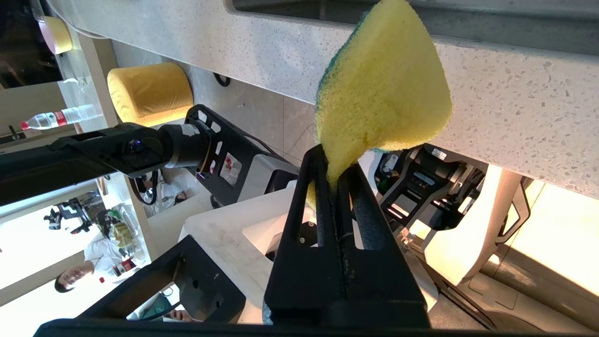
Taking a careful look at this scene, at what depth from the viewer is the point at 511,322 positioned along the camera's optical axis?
0.97m

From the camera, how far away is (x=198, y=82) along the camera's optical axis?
85.93 inches

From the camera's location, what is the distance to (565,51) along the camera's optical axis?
229 mm

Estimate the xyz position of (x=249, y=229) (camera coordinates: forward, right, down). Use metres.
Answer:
(0.349, -0.059, 0.070)

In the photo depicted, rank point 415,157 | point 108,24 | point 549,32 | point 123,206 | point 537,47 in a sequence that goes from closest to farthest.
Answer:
point 537,47 < point 549,32 < point 108,24 < point 415,157 < point 123,206

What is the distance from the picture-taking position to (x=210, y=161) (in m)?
0.63

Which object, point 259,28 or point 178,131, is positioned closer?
point 259,28

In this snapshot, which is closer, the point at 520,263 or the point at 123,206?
the point at 520,263

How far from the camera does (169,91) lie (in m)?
2.13

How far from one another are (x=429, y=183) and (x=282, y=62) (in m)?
0.77

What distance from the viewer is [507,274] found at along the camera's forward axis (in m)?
1.15

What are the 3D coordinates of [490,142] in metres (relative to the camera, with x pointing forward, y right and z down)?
(0.274, 0.174, -0.024)

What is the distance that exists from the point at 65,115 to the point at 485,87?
157.6 cm

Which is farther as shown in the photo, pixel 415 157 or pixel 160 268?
pixel 415 157

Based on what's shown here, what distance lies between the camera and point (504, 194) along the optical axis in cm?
85.9

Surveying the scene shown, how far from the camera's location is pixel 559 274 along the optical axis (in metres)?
1.03

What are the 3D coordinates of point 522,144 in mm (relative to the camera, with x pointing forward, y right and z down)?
(258, 191, -20)

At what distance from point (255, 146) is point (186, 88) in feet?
6.25

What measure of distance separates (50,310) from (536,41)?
436.6 centimetres

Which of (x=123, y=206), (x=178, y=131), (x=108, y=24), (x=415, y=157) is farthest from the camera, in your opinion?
(x=123, y=206)

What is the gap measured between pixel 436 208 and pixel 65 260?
4377mm

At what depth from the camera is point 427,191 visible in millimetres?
994

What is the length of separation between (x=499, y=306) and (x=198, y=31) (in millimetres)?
1267
